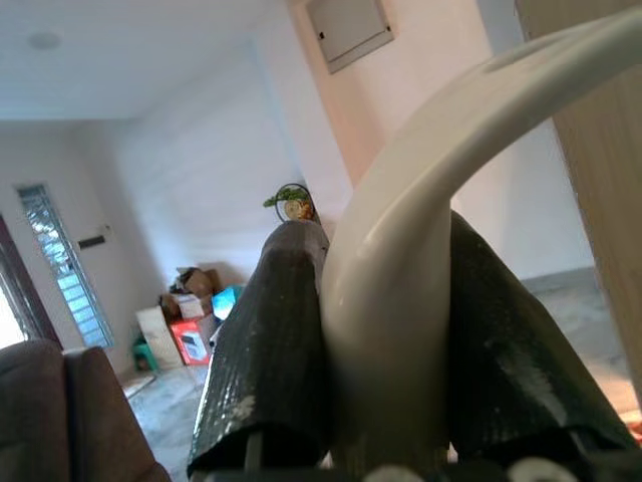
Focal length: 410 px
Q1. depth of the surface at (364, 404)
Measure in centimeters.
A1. 6.1 centimeters.

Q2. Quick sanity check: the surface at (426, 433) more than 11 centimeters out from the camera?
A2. No.

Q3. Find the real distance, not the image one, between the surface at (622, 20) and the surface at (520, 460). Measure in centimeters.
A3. 8.0 centimeters.

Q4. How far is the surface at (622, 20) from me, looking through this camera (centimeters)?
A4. 7.1 centimeters.

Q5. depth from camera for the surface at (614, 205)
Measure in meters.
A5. 0.873 meters.

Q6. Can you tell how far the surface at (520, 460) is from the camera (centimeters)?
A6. 7.2 centimeters.

